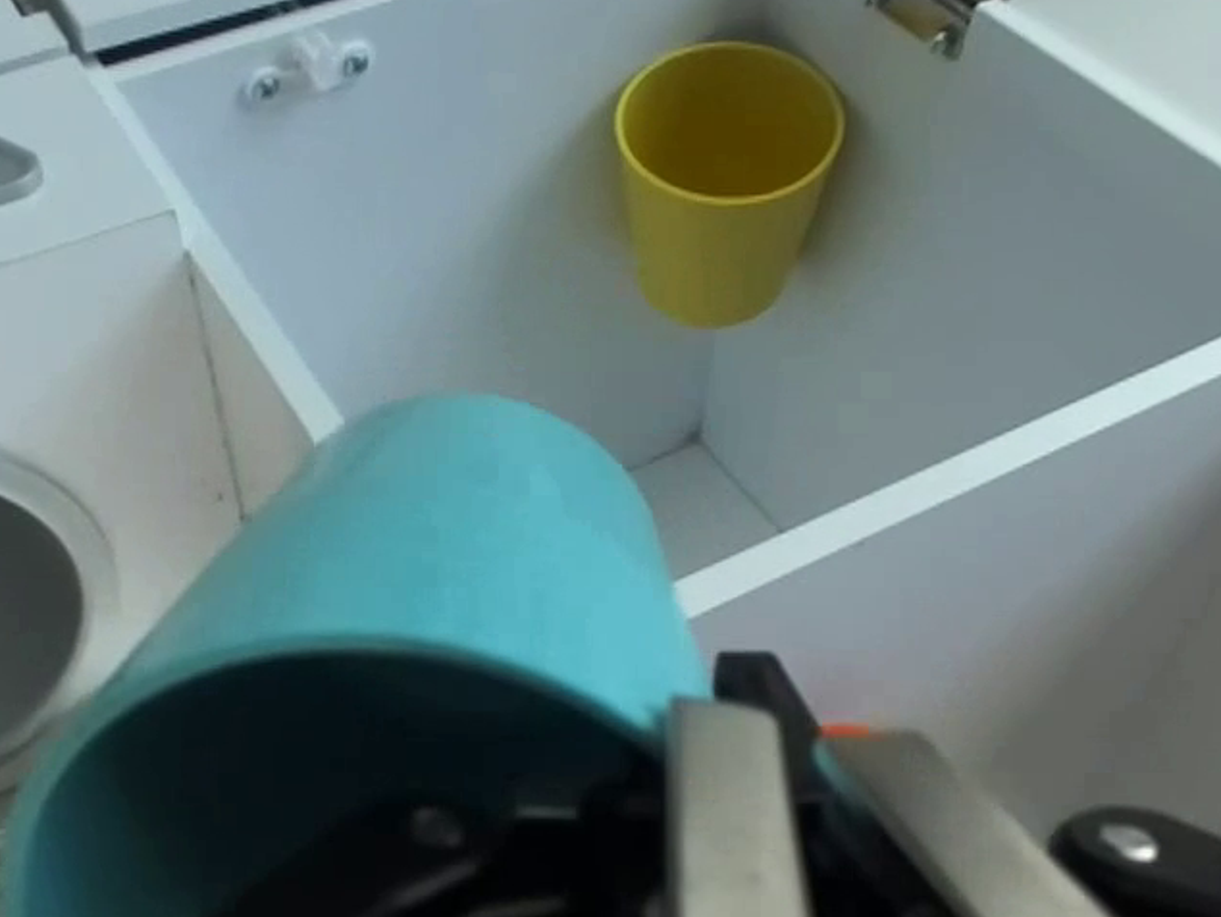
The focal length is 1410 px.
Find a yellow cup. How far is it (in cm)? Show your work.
Location: (732, 114)
Opposite edges: (719, 43), (756, 315)
Apparent span = sqrt((756 - 719)^2 + (315 - 43)^2) = 275 px
True span: about 9.9 cm
Distance = focal length * true span / apparent span = 1410 * 9.9 / 275 = 50.8 cm
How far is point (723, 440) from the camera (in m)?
0.667
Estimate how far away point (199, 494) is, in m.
0.422
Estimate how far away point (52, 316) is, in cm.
35.4
